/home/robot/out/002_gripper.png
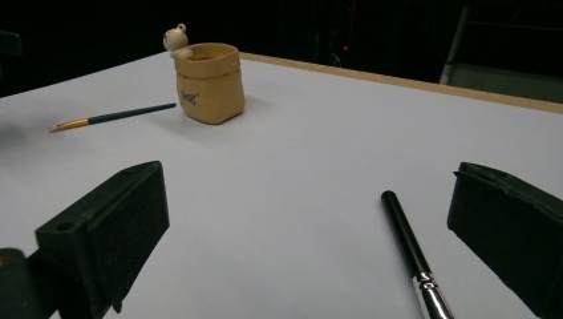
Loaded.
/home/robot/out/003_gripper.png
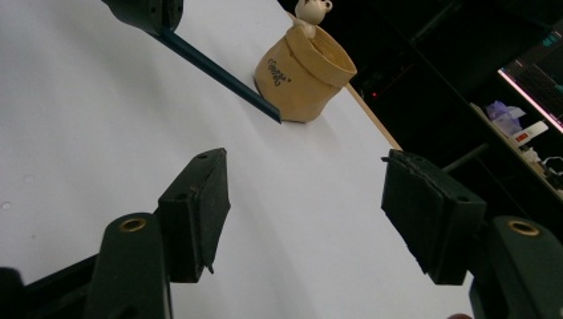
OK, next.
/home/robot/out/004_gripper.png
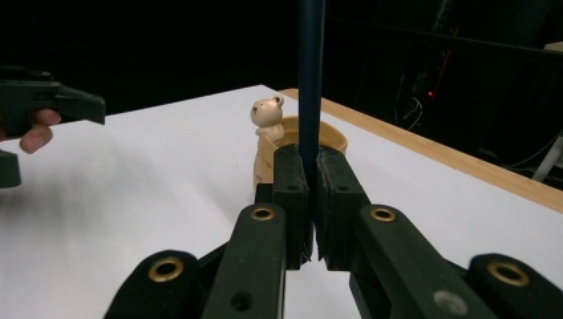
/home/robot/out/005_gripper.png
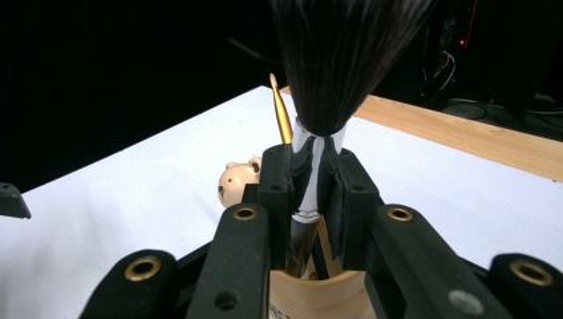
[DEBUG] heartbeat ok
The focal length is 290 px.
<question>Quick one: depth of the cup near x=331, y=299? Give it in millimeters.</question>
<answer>120</answer>
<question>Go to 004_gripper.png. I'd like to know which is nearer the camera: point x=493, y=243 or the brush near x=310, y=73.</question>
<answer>brush near x=310, y=73</answer>
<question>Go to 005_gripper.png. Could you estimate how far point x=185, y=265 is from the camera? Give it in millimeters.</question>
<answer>65</answer>
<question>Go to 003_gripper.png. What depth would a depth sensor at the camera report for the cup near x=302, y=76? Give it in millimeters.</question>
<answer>265</answer>
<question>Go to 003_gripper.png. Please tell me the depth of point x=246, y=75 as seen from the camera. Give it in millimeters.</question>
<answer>312</answer>
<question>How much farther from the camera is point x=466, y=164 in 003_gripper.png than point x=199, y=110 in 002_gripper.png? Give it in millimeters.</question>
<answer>1176</answer>
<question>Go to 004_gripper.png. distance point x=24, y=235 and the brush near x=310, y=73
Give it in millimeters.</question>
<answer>282</answer>
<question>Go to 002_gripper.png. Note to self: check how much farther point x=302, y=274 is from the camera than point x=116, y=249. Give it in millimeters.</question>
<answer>113</answer>
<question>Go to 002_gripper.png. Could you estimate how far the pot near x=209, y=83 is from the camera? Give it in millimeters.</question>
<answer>316</answer>
